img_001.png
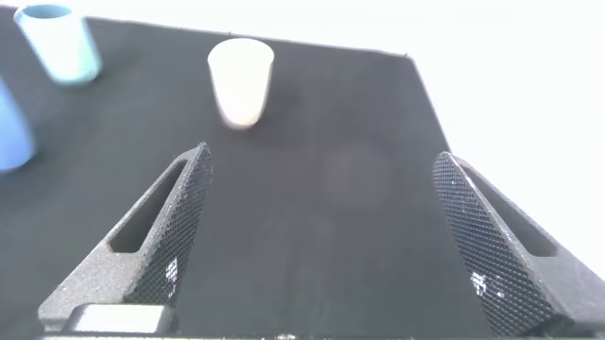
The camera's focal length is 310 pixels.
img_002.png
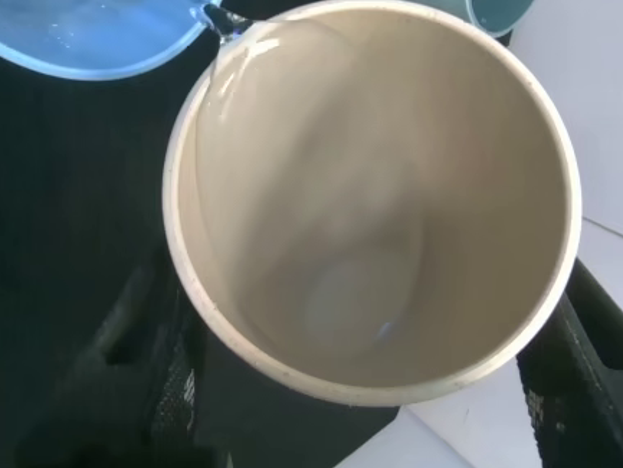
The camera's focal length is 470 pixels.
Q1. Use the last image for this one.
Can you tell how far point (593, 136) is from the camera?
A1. ~16.7 inches

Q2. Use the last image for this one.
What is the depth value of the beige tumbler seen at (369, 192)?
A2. ~4.9 inches

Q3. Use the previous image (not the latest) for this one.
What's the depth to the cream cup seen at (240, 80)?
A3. ~15.3 inches

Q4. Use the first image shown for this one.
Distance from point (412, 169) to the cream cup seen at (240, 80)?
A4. ~10.6 inches

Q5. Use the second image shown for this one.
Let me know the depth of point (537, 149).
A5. ~3.4 inches

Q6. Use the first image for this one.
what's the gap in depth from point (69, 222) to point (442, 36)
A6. ~11.9 inches

